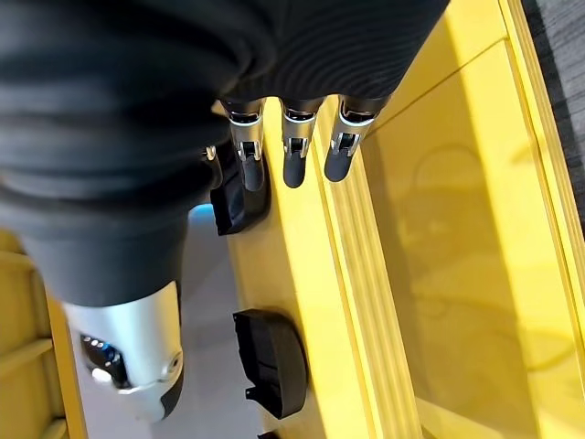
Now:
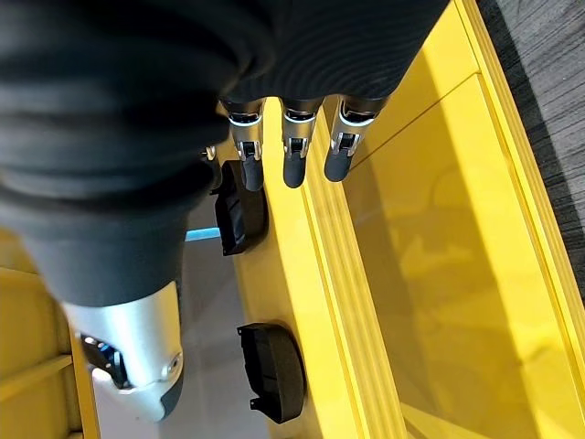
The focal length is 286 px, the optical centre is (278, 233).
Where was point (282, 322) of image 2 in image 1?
[283, 309]
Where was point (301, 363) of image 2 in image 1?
[303, 352]
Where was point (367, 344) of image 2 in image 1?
[385, 339]
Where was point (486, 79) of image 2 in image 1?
[514, 45]
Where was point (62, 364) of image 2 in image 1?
[42, 349]
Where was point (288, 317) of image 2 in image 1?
[289, 303]
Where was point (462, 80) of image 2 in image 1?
[488, 47]
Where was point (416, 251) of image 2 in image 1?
[421, 234]
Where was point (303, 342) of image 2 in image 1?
[305, 329]
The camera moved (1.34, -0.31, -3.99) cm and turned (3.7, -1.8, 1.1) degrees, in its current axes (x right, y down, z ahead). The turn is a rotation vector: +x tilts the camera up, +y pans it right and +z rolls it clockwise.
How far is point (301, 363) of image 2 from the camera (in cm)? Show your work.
Same point in image 1: (303, 352)
Lens distortion: small
Corrected for the turn = (303, 352) rotated by (-3.7, 1.8, -1.1) degrees = (316, 374)
Parallax in x = 316 − 301 = 15 px
Pixels from centre = 316 − 278 = 38 px
Depth = (focal length × move right − pixels from centre × move ahead) / parallax = (286 × 1.34 − 38 × (-3.99)) / 15 = (383.24 − (-151.62)) / 15 = 534.86 / 15 = 35.7 cm
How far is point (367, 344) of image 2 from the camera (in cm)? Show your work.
Same point in image 1: (385, 339)
Lens distortion: small
Corrected for the turn = (385, 339) rotated by (-3.7, 1.8, -1.1) degrees = (401, 360)
Parallax in x = 401 − 367 = 34 px
Pixels from centre = 401 − 278 = 123 px
Depth = (focal length × move right − pixels from centre × move ahead) / parallax = (286 × 1.34 − 123 × (-3.99)) / 34 = (383.24 − (-490.77)) / 34 = 874.01 / 34 = 25.7 cm
